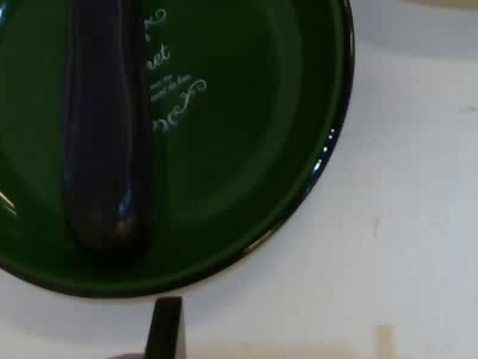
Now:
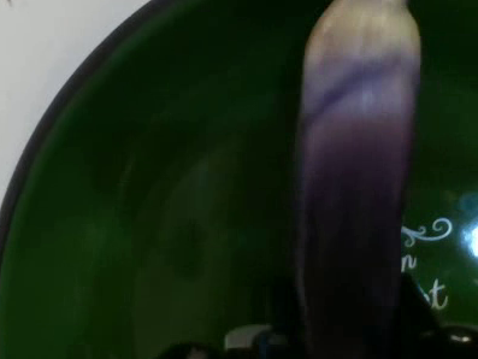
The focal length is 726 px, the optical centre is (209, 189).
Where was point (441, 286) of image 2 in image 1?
[165, 46]
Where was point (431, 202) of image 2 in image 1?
[153, 3]
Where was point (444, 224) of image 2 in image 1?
[162, 12]
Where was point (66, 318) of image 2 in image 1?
out of view
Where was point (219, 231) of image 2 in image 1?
[39, 45]
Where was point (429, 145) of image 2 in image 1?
out of view
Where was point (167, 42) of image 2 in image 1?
out of view
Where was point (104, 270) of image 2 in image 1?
out of view
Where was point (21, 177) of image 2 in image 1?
out of view
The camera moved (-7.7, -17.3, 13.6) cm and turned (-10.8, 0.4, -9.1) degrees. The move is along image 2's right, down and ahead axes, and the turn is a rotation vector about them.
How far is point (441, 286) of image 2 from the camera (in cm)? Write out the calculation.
Match in image 1: (165, 46)
Lens distortion: small
Without the rotation = (165, 46) rotated by (10.8, -0.4, 9.1) degrees = (193, -109)
Disparity in y = -109 - 286 = -395 px
Pixels from centre = -109 - 189 = -298 px
Depth = (focal length * move down - pixels from centre * move ahead) / disparity = (726 * (-17.3) - (-298) * 13.6) / (-395) = (-12559.8 - (-4052.8)) / (-395) = -8507 / (-395) = 21.5 cm
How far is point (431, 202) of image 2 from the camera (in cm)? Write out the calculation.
Match in image 1: (153, 3)
Lens distortion: small
Without the rotation = (153, 3) rotated by (10.8, -0.4, 9.1) degrees = (187, -159)
Disparity in y = -159 - 202 = -361 px
Pixels from centre = -159 - 189 = -348 px
Depth = (focal length * move down - pixels from centre * move ahead) / disparity = (726 * (-17.3) - (-348) * 13.6) / (-361) = (-12559.8 - (-4732.8)) / (-361) = -7827 / (-361) = 21.7 cm
